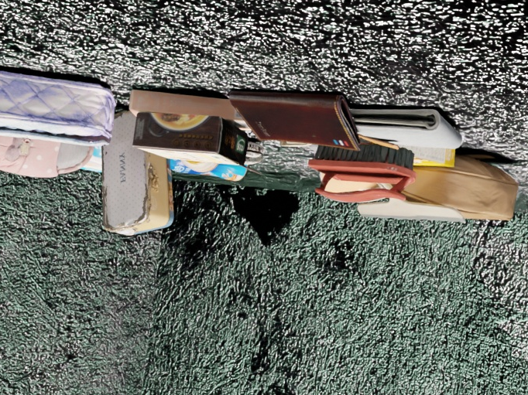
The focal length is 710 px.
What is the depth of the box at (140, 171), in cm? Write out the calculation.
Endpoints: (128, 111), (132, 235)
True size ≈ 17.4 cm
Size in pixels = sqrt((132 - 128)^2 + (235 - 111)^2) = 124 px
Depth = focal length * true size / size in pixels = 710 * 17.4 / 124 = 99.6 cm
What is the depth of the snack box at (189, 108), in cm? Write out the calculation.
Endpoints: (129, 102), (243, 118)
True size ≈ 14.0 cm
Size in pixels = sqrt((243 - 129)^2 + (118 - 102)^2) = 115 px
Depth = focal length * true size / size in pixels = 710 * 14.0 / 115 = 86.4 cm
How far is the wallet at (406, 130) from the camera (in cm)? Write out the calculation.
Endpoints: (356, 125), (457, 128)
True size ≈ 11.2 cm
Size in pixels = sqrt((457 - 356)^2 + (128 - 125)^2) = 101 px
Depth = focal length * true size / size in pixels = 710 * 11.2 / 101 = 78.7 cm
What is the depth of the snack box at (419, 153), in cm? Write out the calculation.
Endpoints: (363, 141), (455, 155)
True size ≈ 12.6 cm
Size in pixels = sqrt((455 - 363)^2 + (155 - 141)^2) = 93 px
Depth = focal length * true size / size in pixels = 710 * 12.6 / 93 = 96.2 cm
